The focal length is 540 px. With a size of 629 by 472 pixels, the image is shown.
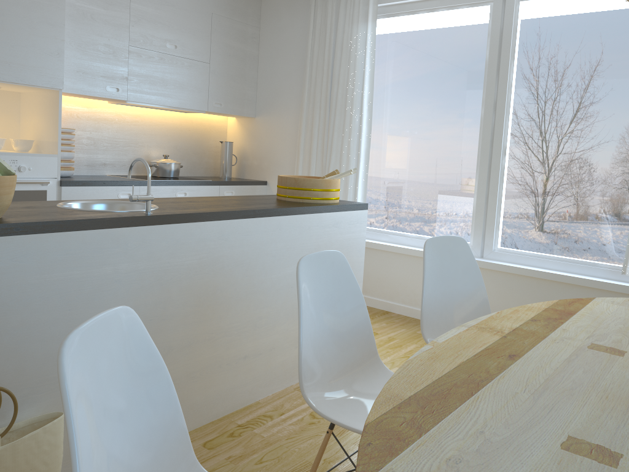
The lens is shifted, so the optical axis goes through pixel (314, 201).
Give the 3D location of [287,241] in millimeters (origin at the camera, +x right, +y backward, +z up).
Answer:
(-137, -2729, -198)

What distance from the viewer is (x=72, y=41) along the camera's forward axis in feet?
12.5

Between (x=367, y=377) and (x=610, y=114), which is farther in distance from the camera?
(x=610, y=114)

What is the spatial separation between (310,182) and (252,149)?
236 cm

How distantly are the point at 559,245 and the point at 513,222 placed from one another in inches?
13.2

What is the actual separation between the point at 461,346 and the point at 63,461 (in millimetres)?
1437

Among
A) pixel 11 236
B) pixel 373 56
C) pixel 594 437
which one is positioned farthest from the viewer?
pixel 373 56

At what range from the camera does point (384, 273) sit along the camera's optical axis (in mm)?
4425

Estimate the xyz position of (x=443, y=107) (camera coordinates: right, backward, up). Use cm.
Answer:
(99, -417, 72)

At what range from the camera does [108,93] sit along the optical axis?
13.3 feet

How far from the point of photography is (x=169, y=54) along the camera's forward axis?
4.43 meters

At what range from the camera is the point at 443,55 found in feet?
13.6

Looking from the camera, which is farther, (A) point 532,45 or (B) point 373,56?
(B) point 373,56

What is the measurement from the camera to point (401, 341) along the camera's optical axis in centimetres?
369

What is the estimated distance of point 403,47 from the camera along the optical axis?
437 centimetres

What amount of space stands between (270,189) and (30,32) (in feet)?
7.98

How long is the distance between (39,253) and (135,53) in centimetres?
280

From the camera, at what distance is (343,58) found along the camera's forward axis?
452 centimetres

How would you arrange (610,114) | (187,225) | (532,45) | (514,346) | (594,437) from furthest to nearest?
1. (532,45)
2. (610,114)
3. (187,225)
4. (514,346)
5. (594,437)

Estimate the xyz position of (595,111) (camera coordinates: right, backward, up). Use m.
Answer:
(1.82, -3.52, 0.58)

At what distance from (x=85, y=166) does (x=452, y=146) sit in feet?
9.53

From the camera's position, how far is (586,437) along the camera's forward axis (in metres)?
1.00
